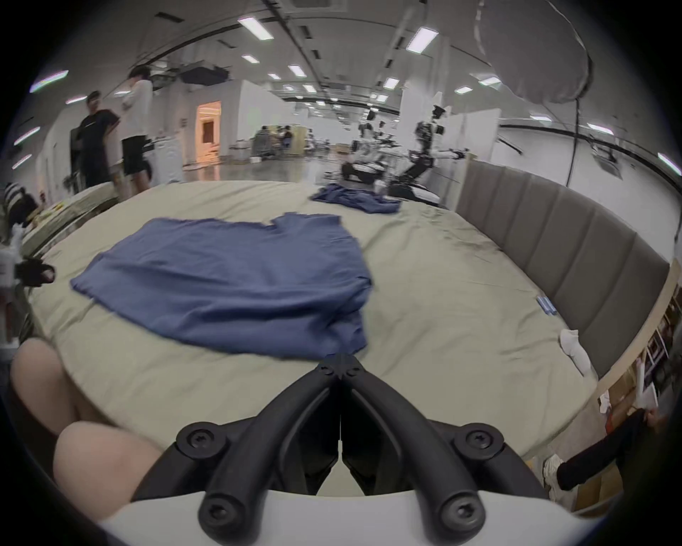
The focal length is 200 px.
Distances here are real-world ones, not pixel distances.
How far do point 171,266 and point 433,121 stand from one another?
2990 millimetres

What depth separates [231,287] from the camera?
0.944 ft

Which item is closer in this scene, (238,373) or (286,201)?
(238,373)

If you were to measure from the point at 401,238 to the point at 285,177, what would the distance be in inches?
156.60

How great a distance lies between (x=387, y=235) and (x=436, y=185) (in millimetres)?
3740

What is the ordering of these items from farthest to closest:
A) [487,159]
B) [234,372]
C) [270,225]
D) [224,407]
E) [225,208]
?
[487,159]
[225,208]
[270,225]
[234,372]
[224,407]

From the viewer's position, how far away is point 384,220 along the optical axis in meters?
0.674

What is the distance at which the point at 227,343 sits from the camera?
214 mm

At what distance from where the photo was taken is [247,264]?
0.346 metres

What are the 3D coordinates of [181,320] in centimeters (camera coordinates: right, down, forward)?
(-22.4, 6.5, 22.1)

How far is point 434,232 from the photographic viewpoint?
0.668 meters

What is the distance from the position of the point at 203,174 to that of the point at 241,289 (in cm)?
546.9

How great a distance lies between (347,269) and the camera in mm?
355

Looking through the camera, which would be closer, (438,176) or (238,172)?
(438,176)

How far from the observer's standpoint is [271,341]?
227 mm

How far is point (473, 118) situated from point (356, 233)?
3.328 meters

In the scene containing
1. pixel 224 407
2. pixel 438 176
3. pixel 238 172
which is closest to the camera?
pixel 224 407

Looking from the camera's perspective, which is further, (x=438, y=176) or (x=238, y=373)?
(x=438, y=176)

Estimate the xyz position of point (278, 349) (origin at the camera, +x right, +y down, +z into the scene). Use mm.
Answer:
(-75, 91, 224)

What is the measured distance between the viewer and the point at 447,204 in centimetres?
308.3

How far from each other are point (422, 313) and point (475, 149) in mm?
3130

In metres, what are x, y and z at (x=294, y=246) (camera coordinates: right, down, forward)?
(-0.098, -0.056, 0.413)

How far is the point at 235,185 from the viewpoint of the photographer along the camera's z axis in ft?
2.895
